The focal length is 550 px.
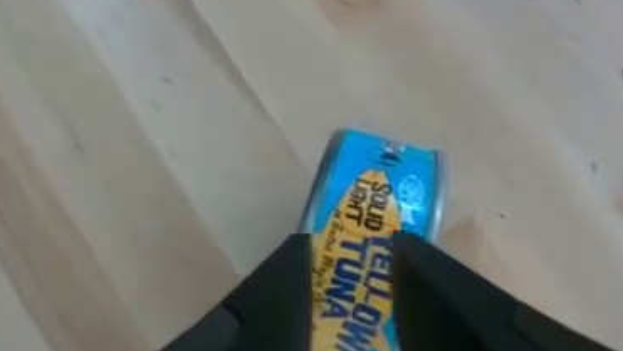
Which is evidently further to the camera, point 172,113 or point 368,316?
point 172,113

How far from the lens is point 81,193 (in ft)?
0.729

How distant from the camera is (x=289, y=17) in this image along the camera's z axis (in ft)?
0.767

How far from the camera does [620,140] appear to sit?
22.4 cm

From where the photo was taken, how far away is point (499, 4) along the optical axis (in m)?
0.234

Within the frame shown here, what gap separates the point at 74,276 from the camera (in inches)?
8.54

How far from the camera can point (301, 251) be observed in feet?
0.310

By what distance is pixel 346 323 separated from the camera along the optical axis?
13.4cm

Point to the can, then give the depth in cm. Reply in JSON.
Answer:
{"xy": [361, 266], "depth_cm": 13.3}

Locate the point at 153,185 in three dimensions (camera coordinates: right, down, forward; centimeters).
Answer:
(-6.4, 0.4, 22.3)

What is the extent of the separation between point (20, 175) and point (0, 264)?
1.44 inches

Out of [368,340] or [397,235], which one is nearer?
[397,235]

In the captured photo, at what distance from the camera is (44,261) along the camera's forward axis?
21.8 centimetres

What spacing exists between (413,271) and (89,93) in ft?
0.612

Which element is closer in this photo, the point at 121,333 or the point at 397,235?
the point at 397,235

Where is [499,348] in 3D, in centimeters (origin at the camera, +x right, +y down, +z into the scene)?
(2.1, 2.0, 6.2)

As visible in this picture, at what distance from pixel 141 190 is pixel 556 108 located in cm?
17.4

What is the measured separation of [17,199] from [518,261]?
204mm
